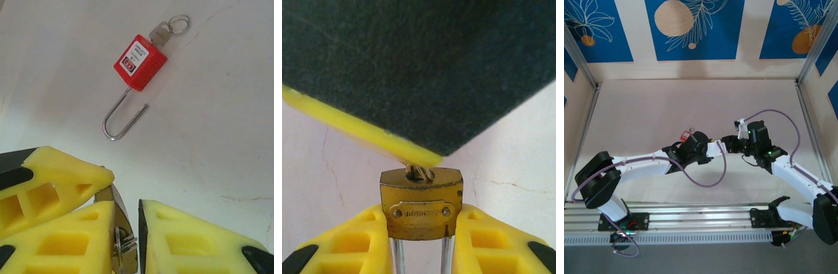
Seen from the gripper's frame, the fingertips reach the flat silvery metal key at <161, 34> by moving 0.034 m right, 0.011 m up and 0.226 m forward.
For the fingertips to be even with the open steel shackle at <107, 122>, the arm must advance 0.215 m.
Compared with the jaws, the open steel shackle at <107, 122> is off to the left.
